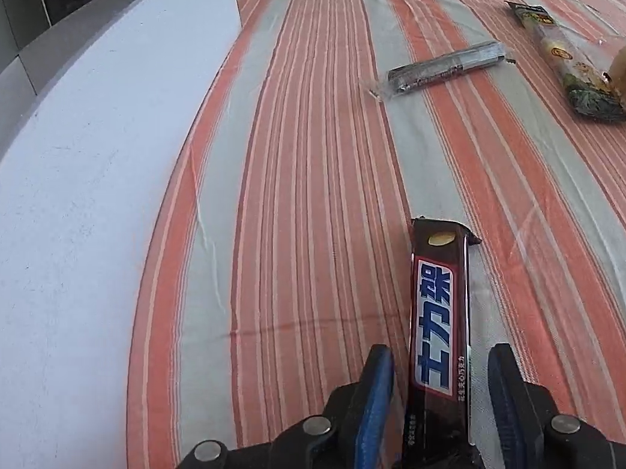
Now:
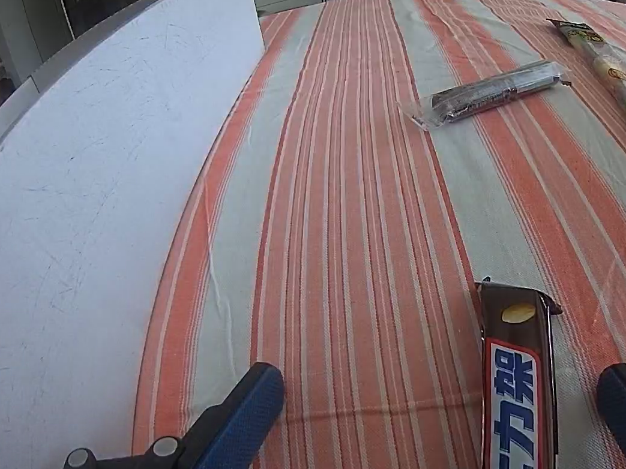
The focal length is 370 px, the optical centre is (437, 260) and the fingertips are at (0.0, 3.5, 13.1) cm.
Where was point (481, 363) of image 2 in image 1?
[411, 277]
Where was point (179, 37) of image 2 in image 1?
[165, 24]
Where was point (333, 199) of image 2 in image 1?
[300, 158]
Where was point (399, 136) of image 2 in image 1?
[358, 106]
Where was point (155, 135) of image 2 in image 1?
[145, 109]
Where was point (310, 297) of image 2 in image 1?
[280, 236]
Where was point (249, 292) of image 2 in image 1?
[231, 234]
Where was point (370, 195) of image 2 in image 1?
[331, 154]
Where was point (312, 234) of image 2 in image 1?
[282, 187]
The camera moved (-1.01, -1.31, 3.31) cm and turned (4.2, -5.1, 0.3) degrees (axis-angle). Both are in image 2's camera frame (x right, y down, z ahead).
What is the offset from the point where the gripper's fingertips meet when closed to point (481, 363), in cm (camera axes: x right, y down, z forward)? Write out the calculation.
Match in image 1: (411, 277)
Lens distortion: small
Without the rotation = (411, 277) rotated by (-4.2, 5.1, -0.3) degrees = (444, 304)
Disparity in y = 304 − 363 = -59 px
Pixels from centre = 304 − 260 = 44 px
Depth = (focal length × move down − pixels from centre × move ahead) ÷ disparity = (370 × (-1.31) − 44 × 3.31) ÷ (-59) = (-484.7 − 145.64) ÷ (-59) = -630.34 ÷ (-59) = 10.7 cm
Right of the camera = (x − centre x) × depth ÷ focal length = (481 − 437) × 10.7 ÷ 370 = 1.3 cm
Down from the camera = (y − centre y) × depth ÷ focal length = (363 − 260) × 10.7 ÷ 370 = 3.0 cm
Offset = (right, down, depth) − fingertips = (1.3, 3.0, 10.7) − (0.0, 3.5, 13.1) = (1.3, -0.5, -2.4) cm
Between the fingers? maybe
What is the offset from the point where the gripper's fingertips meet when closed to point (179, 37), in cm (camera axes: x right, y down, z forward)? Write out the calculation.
Match in image 1: (165, 24)
Lens distortion: too large to triangulate
Estimated depth ≈ 13.7 cm
Right of the camera ≈ -14.1 cm
Down from the camera ≈ -12.2 cm
Offset = (right, down, depth) − fingertips = (-14.1, -12.2, 13.7) − (0.0, 3.5, 13.1) = (-14.1, -15.7, 0.6) cm
Between the fingers? no
